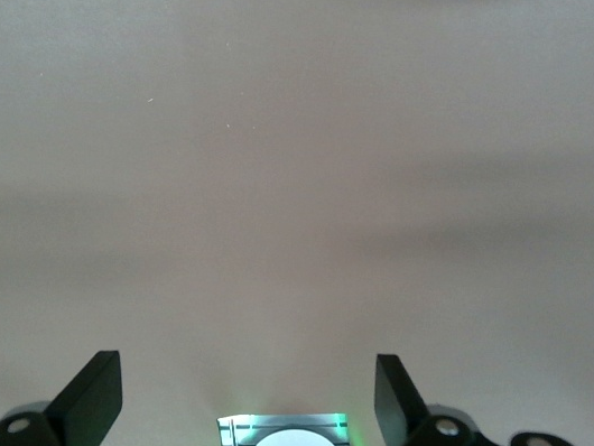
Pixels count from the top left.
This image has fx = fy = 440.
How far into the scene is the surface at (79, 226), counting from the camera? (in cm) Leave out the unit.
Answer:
56.0
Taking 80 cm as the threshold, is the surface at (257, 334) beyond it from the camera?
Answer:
No.
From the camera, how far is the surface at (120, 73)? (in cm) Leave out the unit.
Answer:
49.3
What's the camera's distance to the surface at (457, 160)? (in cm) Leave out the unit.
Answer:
53.4
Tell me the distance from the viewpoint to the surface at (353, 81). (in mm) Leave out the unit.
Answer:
500
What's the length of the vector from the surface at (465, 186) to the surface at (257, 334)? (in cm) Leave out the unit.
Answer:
34.3
